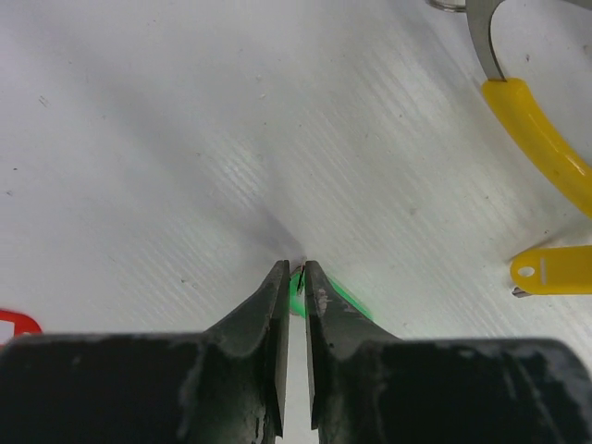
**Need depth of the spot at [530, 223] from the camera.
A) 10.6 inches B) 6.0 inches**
B) 6.0 inches

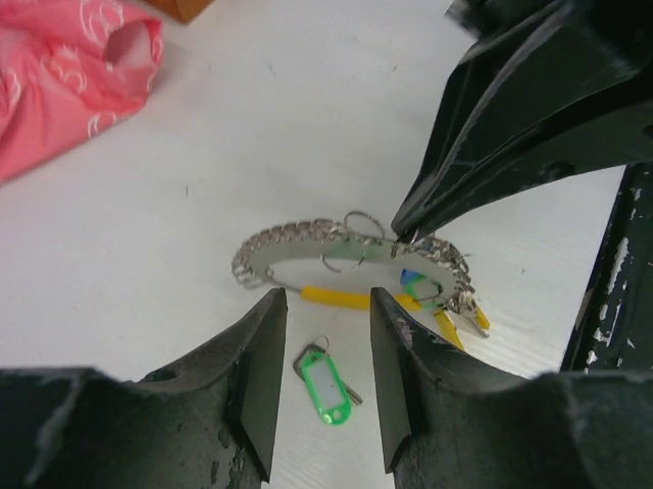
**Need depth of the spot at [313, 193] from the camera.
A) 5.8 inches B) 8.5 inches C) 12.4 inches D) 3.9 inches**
C) 12.4 inches

